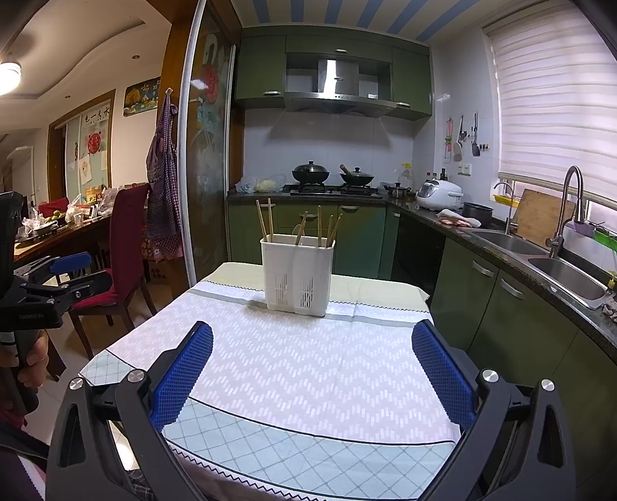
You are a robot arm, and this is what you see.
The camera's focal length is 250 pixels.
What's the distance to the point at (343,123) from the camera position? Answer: ~7.2 feet
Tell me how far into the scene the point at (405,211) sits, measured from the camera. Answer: ~5.0 feet
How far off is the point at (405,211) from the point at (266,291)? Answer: ~4.2 feet
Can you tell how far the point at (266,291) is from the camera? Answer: ~1.7 feet
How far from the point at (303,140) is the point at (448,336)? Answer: ~6.8 feet
